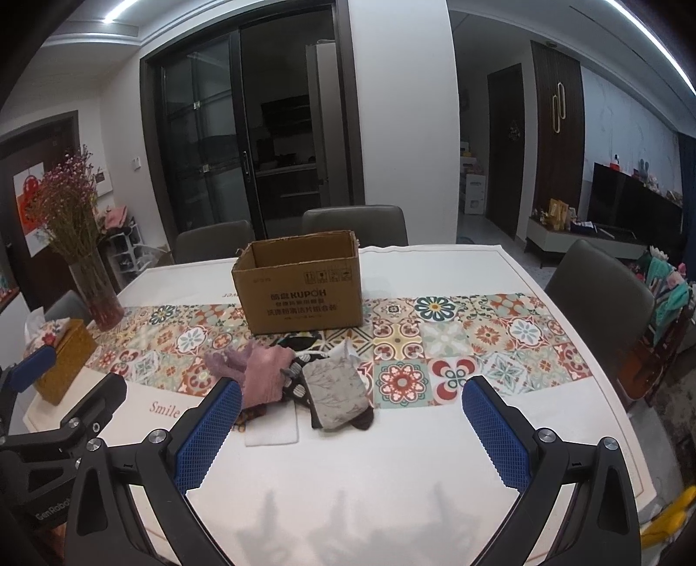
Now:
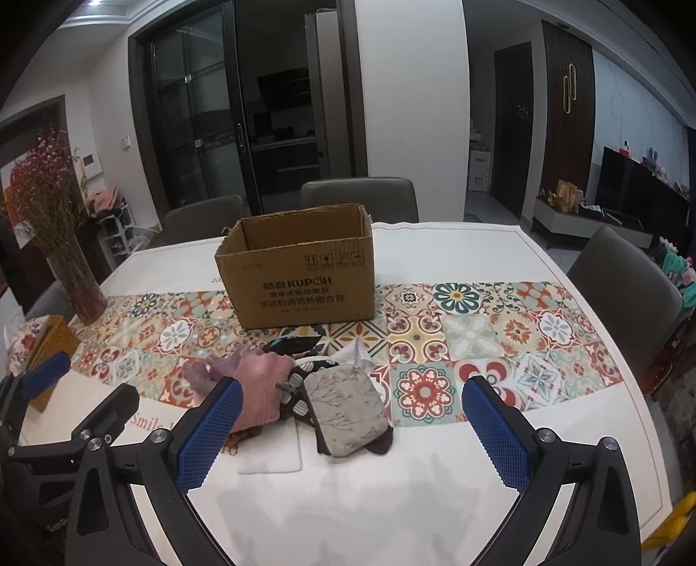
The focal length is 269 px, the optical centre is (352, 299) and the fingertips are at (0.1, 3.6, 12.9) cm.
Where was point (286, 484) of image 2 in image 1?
[285, 454]
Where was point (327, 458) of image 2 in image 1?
[319, 432]
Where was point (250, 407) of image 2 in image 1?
[258, 387]
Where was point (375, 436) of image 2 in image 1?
[358, 412]
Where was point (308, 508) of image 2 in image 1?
[302, 473]
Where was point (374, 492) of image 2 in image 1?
[357, 460]
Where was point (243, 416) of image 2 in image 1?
[252, 396]
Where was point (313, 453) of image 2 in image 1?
[308, 428]
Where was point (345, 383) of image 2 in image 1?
[334, 370]
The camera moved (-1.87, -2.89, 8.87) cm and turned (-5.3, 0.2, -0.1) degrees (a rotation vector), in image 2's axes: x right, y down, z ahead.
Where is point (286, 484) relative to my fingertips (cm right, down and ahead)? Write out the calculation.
Match in image 1: (285, 454)
Lens distortion: too large to triangulate
Depth by eye ~ 24.7 cm
Right of the camera ~ -7.4 cm
Down from the camera ~ 21.1 cm
From the fingertips = (right, down, depth) - fingertips = (-7.4, 21.1, 24.7) - (0.1, 3.6, 12.9) = (-7.5, 17.5, 11.8) cm
Between the fingers? no
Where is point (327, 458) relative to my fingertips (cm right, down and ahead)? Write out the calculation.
Match in image 1: (319, 432)
Lens distortion: too large to triangulate
Depth by eye ~ 27.4 cm
Right of the camera ~ -2.9 cm
Down from the camera ~ 18.5 cm
From the fingertips = (right, down, depth) - fingertips = (-2.9, 18.5, 27.4) - (0.1, 3.6, 12.9) = (-3.0, 14.9, 14.5) cm
Between the fingers? no
